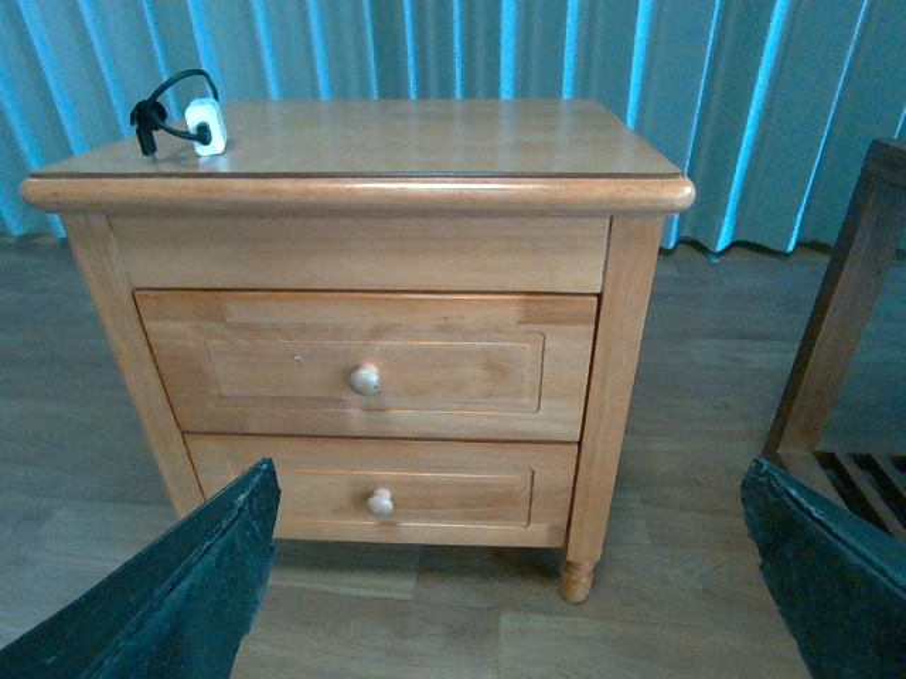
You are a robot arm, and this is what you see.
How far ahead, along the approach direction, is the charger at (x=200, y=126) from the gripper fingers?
377 mm.

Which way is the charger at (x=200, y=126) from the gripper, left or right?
Left.

